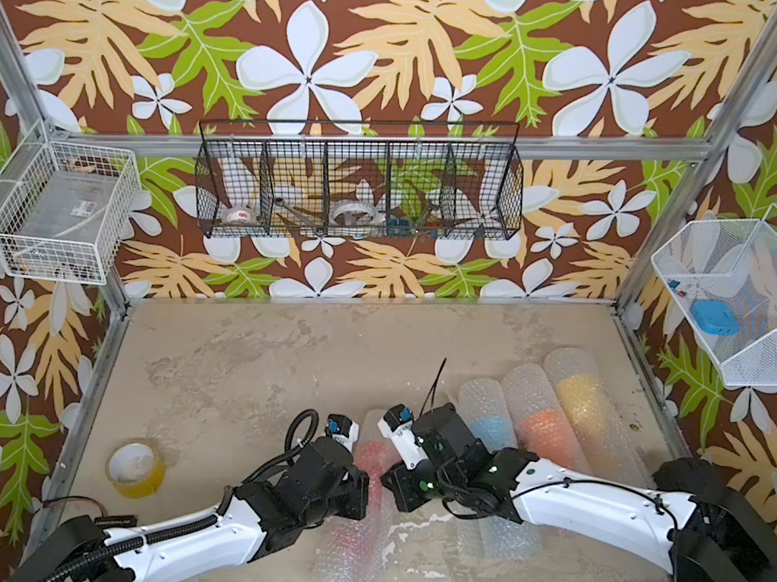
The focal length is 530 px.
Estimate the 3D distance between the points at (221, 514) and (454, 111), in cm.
76.5
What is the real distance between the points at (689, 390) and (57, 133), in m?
1.284
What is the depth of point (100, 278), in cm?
82.0
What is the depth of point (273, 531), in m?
0.607
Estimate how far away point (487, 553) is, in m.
0.843
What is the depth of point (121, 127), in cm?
93.8
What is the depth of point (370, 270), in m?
1.204
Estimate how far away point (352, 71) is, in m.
0.863
